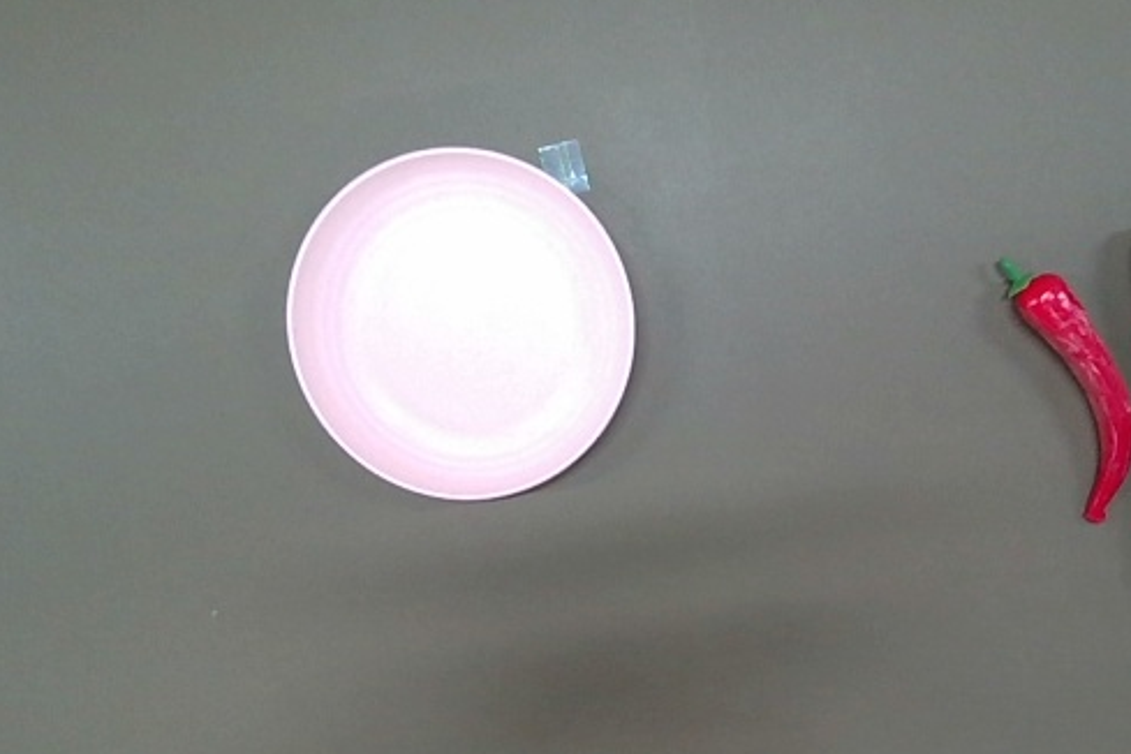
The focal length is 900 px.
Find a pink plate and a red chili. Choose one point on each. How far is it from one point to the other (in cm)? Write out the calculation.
Pink plate: at (459, 299), depth ≈ 52.0 cm
Red chili: at (1051, 306), depth ≈ 51.9 cm
Gap across the image ≈ 34.4 cm
Depth gap = 52.0 − 51.9 = 0.1 cm
Total distance = √(gap across the image² + depth gap²) = √(34.4² + 0.1²) = 34.4 cm
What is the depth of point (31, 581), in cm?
55.2
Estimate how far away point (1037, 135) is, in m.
0.518
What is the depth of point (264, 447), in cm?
53.9
